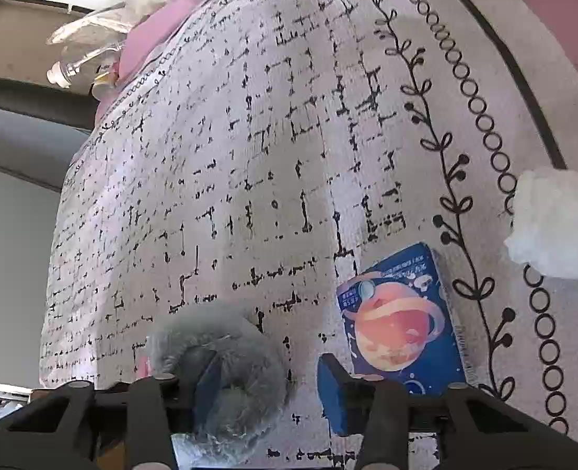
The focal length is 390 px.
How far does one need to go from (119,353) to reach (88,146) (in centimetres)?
44.1

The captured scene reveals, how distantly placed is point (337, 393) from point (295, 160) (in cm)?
17.4

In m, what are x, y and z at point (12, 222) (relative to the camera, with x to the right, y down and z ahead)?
(-1.181, -0.076, 1.373)

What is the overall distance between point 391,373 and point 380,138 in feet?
0.407

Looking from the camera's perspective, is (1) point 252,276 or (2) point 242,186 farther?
(2) point 242,186

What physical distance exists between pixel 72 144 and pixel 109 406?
1.574 metres

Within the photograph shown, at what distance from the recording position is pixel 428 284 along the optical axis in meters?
0.147

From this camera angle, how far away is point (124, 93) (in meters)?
0.550

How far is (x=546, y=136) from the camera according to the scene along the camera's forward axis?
0.489ft

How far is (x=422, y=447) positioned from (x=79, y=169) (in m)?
0.698

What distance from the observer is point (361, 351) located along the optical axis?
16.2 centimetres

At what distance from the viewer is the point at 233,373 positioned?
177 millimetres

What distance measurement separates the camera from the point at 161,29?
1.896ft

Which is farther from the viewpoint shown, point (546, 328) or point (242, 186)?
point (242, 186)

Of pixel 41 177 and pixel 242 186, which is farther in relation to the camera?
pixel 41 177

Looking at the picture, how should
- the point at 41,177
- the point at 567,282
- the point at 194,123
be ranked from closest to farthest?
1. the point at 567,282
2. the point at 194,123
3. the point at 41,177

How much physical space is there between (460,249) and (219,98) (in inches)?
10.00

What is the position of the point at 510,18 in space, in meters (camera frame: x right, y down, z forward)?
(0.127, -0.125, 0.171)

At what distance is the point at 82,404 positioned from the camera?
7.2 centimetres

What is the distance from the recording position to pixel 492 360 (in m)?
0.142

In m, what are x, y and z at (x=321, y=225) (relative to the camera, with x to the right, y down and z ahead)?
(0.018, -0.005, 0.220)

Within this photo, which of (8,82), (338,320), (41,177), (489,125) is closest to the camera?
(489,125)

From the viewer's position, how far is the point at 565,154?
0.141m
